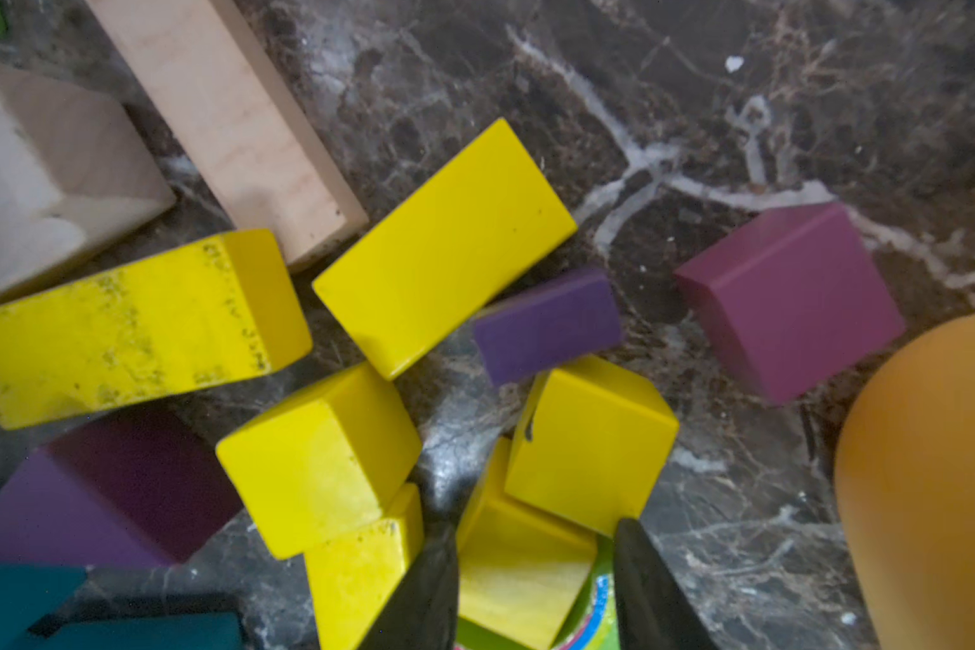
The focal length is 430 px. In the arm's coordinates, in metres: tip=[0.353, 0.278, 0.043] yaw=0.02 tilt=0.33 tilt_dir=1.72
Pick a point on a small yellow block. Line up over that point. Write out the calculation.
Small yellow block: at (522, 588)
Spot straight below the gripper: (537, 540)
Error right in the image ≈ -0.003 m
Error up in the image ≈ -0.012 m
Image right, in the arm's axes = (cos(yaw), sin(yaw)) = (cos(0.02), sin(0.02)) = (1.000, 0.020)
Image up, in the arm's axes = (-sin(yaw), cos(yaw)) = (-0.020, 1.000)
Move = error right · image right + error up · image up = -0.003 · (1.000, 0.020) + (-0.012) · (-0.020, 1.000) = (-0.003, -0.012) m
Target = tip + move = (0.353, 0.278) + (-0.003, -0.012) = (0.350, 0.266) m
Distance to move = √((-0.003)² + (-0.012)²) = 0.012 m
Lined up already (within 0.02 m)? 0.012 < 0.02, so yes
